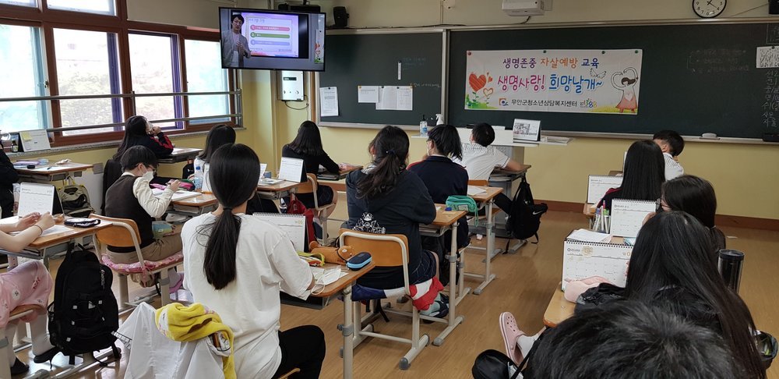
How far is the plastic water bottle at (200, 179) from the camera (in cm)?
465.6
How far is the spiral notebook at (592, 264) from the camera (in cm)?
227.7
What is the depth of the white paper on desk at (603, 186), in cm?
382.0
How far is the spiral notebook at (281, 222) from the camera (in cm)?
261.5
